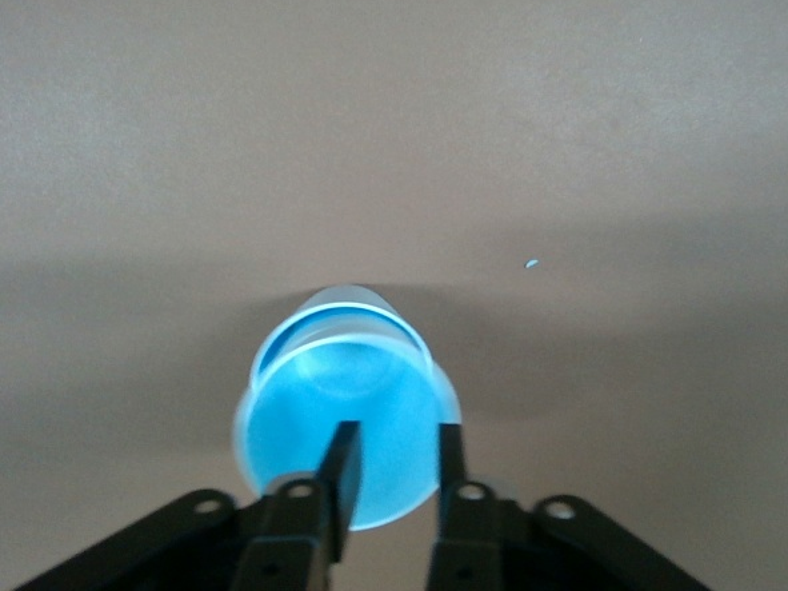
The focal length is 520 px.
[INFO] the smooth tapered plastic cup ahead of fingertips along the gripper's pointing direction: 10.8 cm
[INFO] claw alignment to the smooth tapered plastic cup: 3.5 cm to the left, 1.0 cm up
